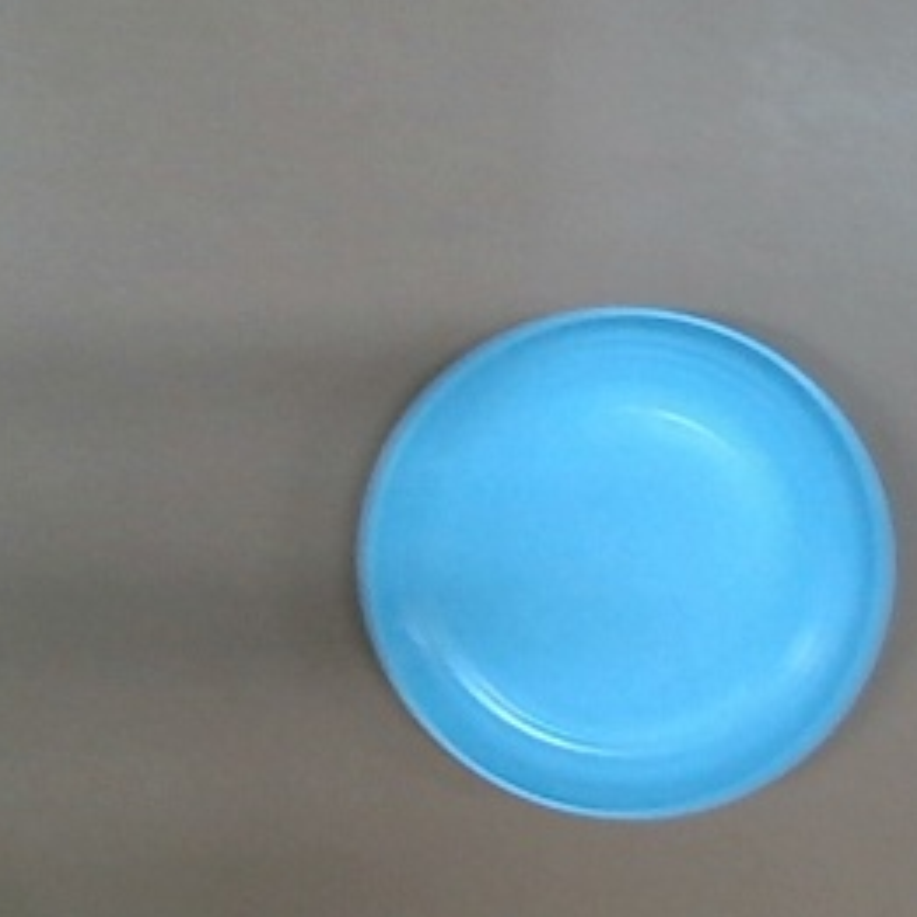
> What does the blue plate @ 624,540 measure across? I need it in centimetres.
20.0 centimetres
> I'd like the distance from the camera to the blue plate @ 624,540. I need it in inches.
20.7 inches
